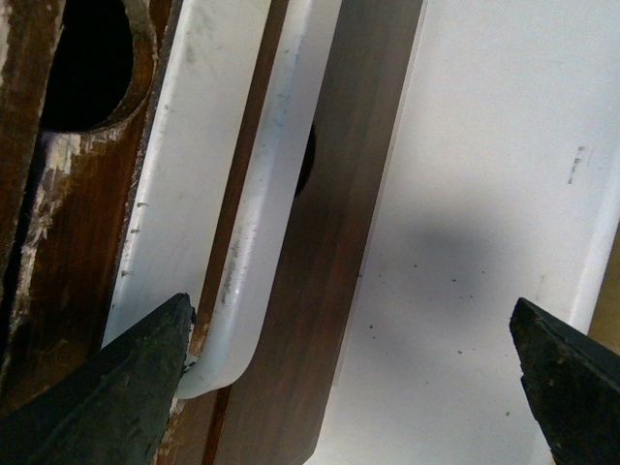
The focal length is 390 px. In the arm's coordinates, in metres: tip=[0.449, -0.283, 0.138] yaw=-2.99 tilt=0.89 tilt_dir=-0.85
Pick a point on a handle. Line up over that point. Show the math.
Handle: pixel (243, 223)
Spot straight below the gripper: (462, 312)
Gap right in the image ≈ -0.014 m
Gap up in the image ≈ 0.018 m
Image right, in the arm's axes = (cos(yaw), sin(yaw)) = (cos(-2.99), sin(-2.99)) = (-0.989, -0.151)
Image up, in the arm's axes = (-sin(yaw), cos(yaw)) = (0.151, -0.989)
Move = gap right * image right + gap up * image up = -0.014 * (-0.989, -0.151) + 0.018 * (0.151, -0.989) = (0.017, -0.016) m
Target = tip + move = (0.449, -0.283) + (0.017, -0.016) = (0.466, -0.299) m
Length of the move = sqrt(0.017^2 + (-0.016)^2) = 0.023 m
Lined up before moving (within 0.02 m)? 0.023 >= 0.02, so no
